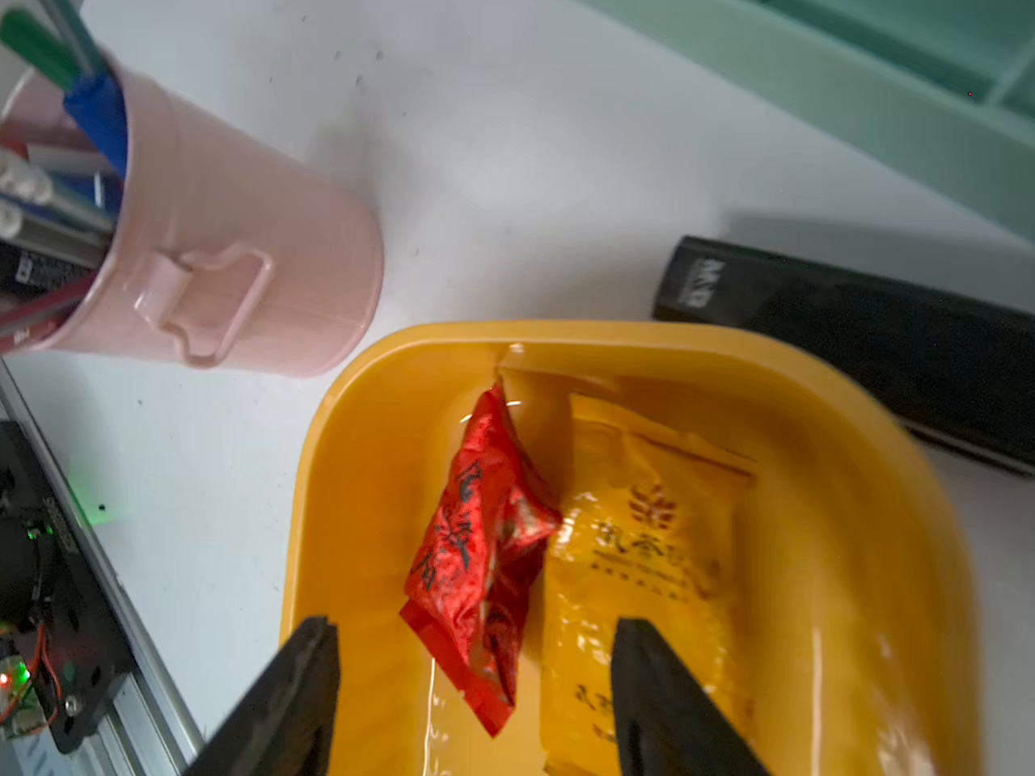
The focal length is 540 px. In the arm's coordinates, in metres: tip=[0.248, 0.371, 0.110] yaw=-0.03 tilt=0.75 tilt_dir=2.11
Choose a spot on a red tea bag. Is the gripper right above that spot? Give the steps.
Red tea bag: at (481, 538)
Going straight down, the gripper lands at: (569, 564)
Offset right in the image ≈ -0.023 m
Offset up in the image ≈ 0.005 m
Image right, in the arm's axes = (cos(yaw), sin(yaw)) = (cos(-0.03), sin(-0.03)) = (1.000, -0.030)
Image up, in the arm's axes = (-sin(yaw), cos(yaw)) = (0.030, 1.000)
Move = offset right × image right + offset up × image up = -0.023 × (1.000, -0.030) + 0.005 × (0.030, 1.000) = (-0.023, 0.006) m
New position = tip + move = (0.248, 0.371) + (-0.023, 0.006) = (0.225, 0.377) m
Distance to move = √((-0.023)² + 0.006²) = 0.024 m
Lined up (within 0.02 m)? 0.024 ≥ 0.02, so no
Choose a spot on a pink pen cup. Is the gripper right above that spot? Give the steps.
Pink pen cup: at (230, 260)
Going straight down, the gripper lands at: (569, 564)
Offset right in the image ≈ -0.095 m
Offset up in the image ≈ 0.083 m
Image right, in the arm's axes = (cos(yaw), sin(yaw)) = (cos(-0.03), sin(-0.03)) = (1.000, -0.030)
Image up, in the arm's axes = (-sin(yaw), cos(yaw)) = (0.030, 1.000)
Move = offset right × image right + offset up × image up = -0.095 × (1.000, -0.030) + 0.083 × (0.030, 1.000) = (-0.093, 0.086) m
New position = tip + move = (0.248, 0.371) + (-0.093, 0.086) = (0.155, 0.457) m
Distance to move = √((-0.093)² + 0.086²) = 0.127 m
Lined up (within 0.02 m)? 0.127 ≥ 0.02, so no
